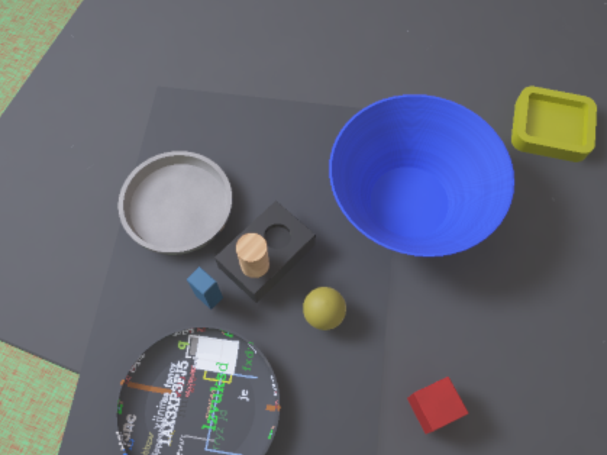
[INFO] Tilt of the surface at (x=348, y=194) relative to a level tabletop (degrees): 55°
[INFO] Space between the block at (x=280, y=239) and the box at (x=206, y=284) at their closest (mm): 18 millimetres
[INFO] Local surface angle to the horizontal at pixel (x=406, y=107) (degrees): 56°
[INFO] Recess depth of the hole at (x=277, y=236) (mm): 8 millimetres
